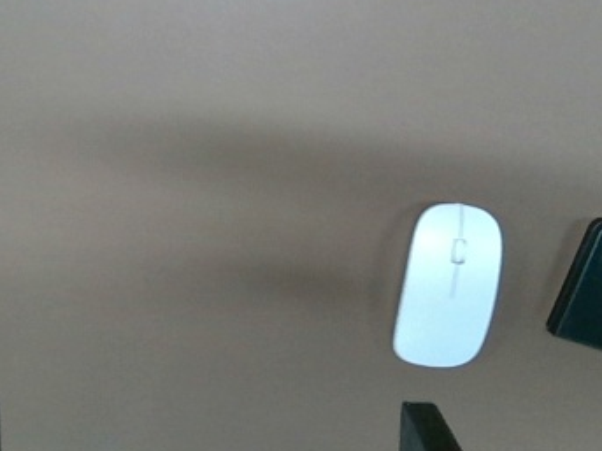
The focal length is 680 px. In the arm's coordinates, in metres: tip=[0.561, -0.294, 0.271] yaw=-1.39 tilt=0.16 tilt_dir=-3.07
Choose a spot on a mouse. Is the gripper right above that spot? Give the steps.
Mouse: at (455, 257)
Spot straight below the gripper: (235, 150)
Offset right in the image ≈ 0.138 m
Offset up in the image ≈ -0.066 m
Image right, in the arm's axes = (cos(yaw), sin(yaw)) = (cos(-1.39), sin(-1.39)) = (0.180, -0.984)
Image up, in the arm's axes = (-sin(yaw), cos(yaw)) = (0.984, 0.180)
Move = offset right · image right + offset up · image up = 0.138 · (0.180, -0.984) + (-0.066) · (0.984, 0.180) = (-0.040, -0.148) m
New position = tip + move = (0.561, -0.294) + (-0.040, -0.148) = (0.521, -0.442) m
Length of the move = √((-0.040)² + (-0.148)²) = 0.153 m
Lined up (within 0.02 m)? 0.153 ≥ 0.02, so no
